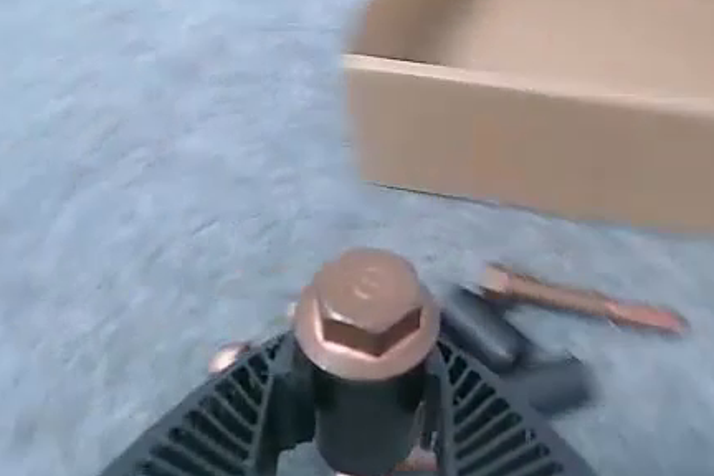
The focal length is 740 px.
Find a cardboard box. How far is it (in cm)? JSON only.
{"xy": [630, 45], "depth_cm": 38.1}
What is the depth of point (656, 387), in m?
0.261
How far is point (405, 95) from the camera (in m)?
0.285
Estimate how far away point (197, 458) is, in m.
0.095
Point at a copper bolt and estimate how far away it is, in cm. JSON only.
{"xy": [504, 285], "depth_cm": 27.4}
